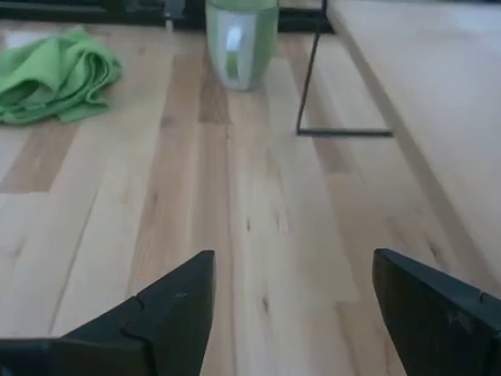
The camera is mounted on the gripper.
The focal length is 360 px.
Which direction, right or left, would a camera pan that heads away from the green cloth at (54, 72)? Answer: right
Relative to the green cloth at (54, 72), is the camera's pointing error a rightward one? Answer: yes
